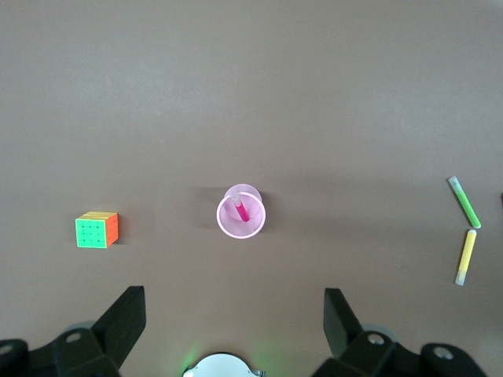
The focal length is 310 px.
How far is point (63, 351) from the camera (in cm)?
9.7
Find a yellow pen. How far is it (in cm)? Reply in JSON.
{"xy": [472, 233], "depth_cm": 67.0}
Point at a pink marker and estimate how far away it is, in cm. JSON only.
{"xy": [234, 195], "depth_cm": 59.5}
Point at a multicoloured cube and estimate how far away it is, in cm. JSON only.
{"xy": [97, 227], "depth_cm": 60.7}
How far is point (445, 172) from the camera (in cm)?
65.1
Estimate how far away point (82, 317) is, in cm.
71.4
